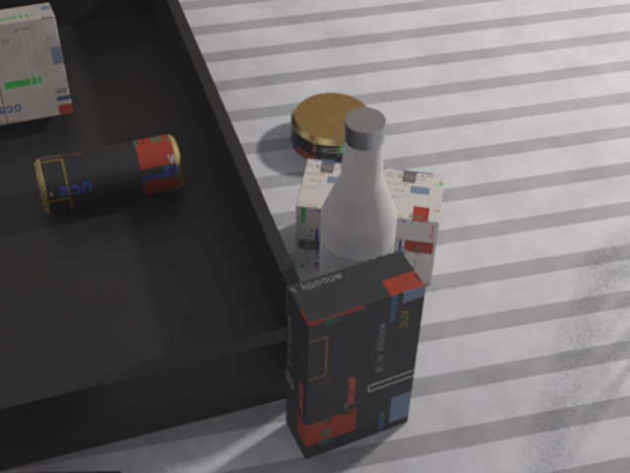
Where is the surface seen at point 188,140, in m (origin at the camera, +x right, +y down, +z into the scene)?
(-0.131, -0.099, 1.120)

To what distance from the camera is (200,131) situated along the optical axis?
113.1 centimetres

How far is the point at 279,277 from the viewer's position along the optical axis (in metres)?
0.904

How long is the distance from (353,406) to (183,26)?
1.642 ft

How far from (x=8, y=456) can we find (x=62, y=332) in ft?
0.449

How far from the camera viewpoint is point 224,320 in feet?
3.107

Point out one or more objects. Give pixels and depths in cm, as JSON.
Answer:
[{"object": "can", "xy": [108, 173], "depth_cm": 101.5}]

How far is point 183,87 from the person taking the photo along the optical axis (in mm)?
1185

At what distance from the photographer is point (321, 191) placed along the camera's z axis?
95.7 cm

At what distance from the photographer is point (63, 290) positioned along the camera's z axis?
969 mm

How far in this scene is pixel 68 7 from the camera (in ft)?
4.095

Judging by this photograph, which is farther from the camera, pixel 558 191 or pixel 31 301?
pixel 558 191

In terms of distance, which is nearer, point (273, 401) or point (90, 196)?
point (273, 401)

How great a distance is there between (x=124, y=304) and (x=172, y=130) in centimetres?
24.3

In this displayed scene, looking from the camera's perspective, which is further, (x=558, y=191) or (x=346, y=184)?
(x=558, y=191)

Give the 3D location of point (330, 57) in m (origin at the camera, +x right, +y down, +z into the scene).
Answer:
(0.017, -0.204, 1.235)

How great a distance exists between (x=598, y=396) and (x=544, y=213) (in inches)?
8.72

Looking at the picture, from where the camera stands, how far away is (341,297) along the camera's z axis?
0.753 meters
